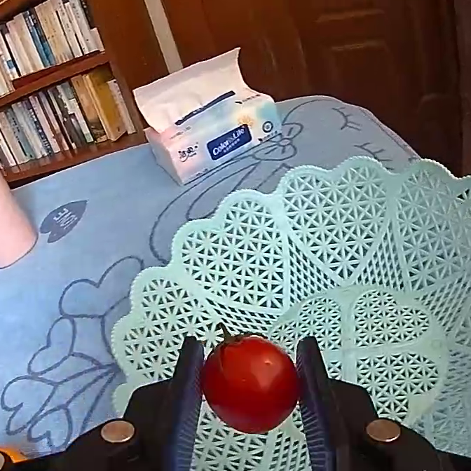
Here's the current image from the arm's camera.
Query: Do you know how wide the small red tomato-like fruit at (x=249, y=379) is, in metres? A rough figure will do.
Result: 0.03 metres or so.
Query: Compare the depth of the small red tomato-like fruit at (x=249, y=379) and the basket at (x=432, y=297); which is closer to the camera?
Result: It's the small red tomato-like fruit.
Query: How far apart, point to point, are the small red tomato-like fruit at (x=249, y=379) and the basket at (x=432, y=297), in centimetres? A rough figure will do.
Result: 16 centimetres
